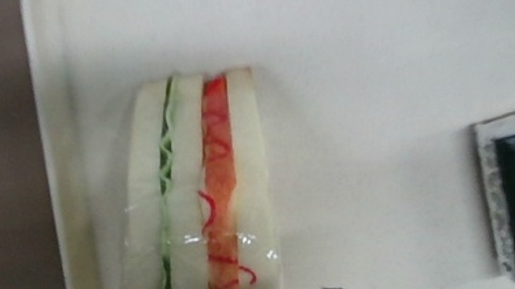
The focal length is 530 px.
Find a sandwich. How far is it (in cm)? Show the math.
Position in the image: (197, 222)
Opposite edges: (125, 241), (277, 241)
Size in pixels = 277 - 125 = 152 px
Physical size: about 5.0 cm
Depth = focal length * physical size / size in pixels = 530 * 5.0 / 152 = 17.4 cm
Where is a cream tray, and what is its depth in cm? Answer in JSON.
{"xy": [369, 2], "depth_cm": 22.9}
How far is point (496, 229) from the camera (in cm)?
24.1
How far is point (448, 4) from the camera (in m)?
0.232
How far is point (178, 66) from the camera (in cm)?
22.7
